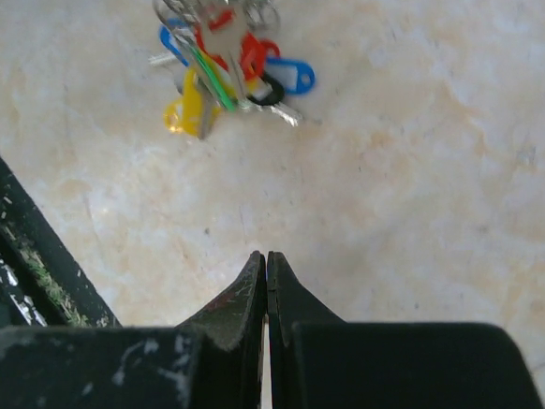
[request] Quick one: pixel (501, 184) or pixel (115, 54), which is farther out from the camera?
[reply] pixel (115, 54)
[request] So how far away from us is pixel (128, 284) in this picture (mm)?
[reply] 247
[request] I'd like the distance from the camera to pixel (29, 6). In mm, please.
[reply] 281
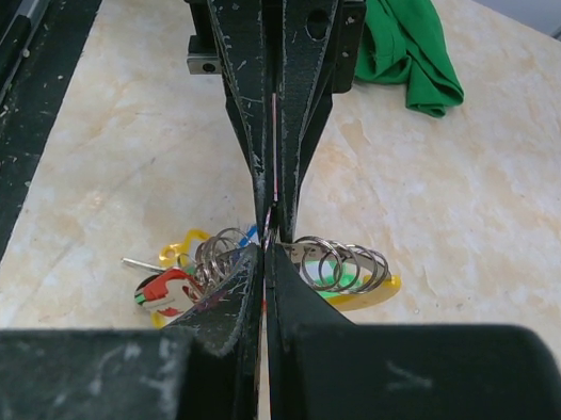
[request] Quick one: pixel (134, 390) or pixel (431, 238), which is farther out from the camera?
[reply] pixel (431, 238)
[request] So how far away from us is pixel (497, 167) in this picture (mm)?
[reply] 460
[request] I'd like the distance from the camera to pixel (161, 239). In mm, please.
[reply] 281
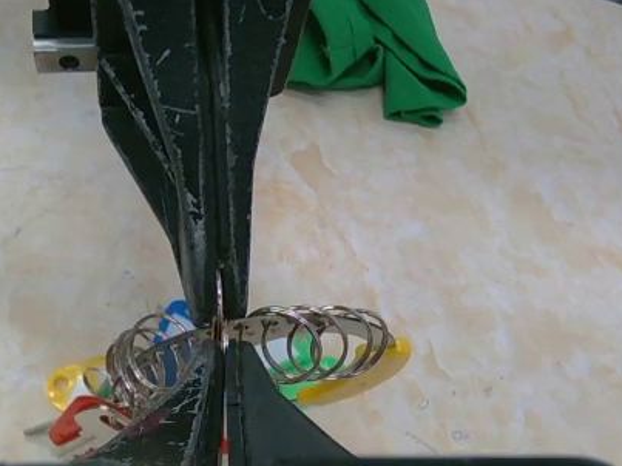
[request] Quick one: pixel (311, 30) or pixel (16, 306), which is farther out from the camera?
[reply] pixel (311, 30)
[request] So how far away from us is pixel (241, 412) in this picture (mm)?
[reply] 96
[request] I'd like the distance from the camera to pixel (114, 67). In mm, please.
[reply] 164
